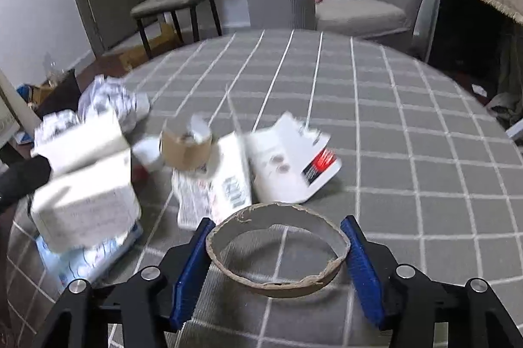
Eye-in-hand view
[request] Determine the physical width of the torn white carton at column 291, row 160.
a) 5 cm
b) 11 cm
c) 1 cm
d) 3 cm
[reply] a
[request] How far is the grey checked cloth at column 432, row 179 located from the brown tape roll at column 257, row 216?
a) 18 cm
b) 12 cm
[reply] b
